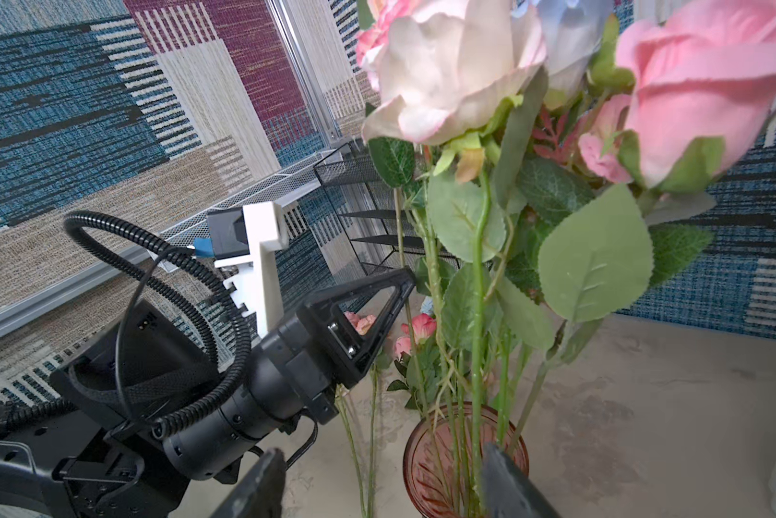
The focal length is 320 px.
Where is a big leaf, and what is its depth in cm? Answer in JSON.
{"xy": [595, 253], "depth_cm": 14.2}
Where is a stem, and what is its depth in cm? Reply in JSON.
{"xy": [483, 175], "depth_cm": 15.9}
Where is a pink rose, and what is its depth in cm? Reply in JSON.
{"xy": [598, 141], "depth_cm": 14.6}
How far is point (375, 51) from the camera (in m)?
0.142
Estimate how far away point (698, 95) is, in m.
0.107
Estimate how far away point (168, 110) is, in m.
0.625
